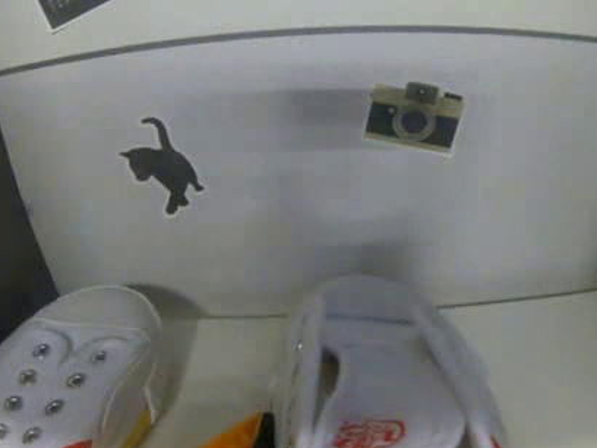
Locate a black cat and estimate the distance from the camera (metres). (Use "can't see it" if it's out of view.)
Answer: 164,164, 0.22 meters
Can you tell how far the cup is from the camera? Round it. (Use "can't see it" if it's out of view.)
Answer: can't see it
